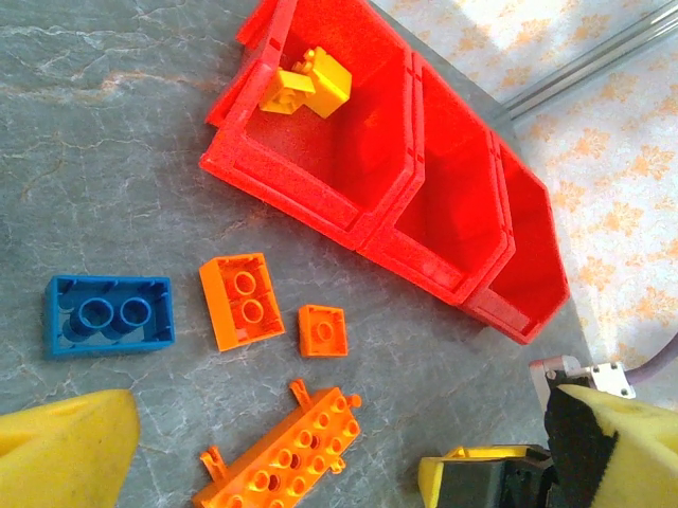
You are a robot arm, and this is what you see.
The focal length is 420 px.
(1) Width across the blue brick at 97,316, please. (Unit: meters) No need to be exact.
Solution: 0.03 m
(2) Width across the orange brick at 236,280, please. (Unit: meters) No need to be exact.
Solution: 0.04 m
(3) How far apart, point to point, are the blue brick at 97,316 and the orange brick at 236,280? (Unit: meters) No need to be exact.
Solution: 0.07 m
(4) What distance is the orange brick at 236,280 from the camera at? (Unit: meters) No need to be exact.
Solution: 0.23 m
